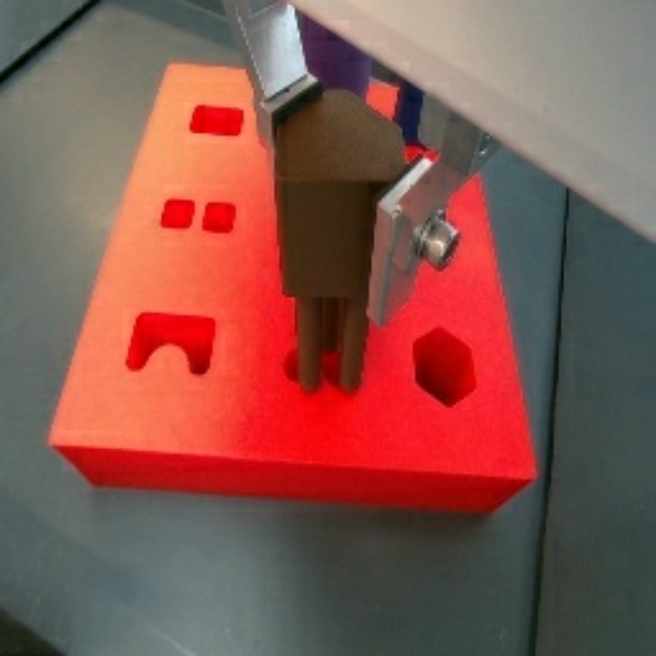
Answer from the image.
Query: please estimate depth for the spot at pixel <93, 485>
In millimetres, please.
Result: 220 millimetres
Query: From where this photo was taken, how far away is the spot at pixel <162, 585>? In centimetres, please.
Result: 20.3 centimetres
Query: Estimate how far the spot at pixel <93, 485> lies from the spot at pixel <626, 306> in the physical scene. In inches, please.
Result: 13.2 inches
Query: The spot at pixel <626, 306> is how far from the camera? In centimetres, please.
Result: 25.7 centimetres
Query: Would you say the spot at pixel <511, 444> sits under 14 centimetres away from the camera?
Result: No
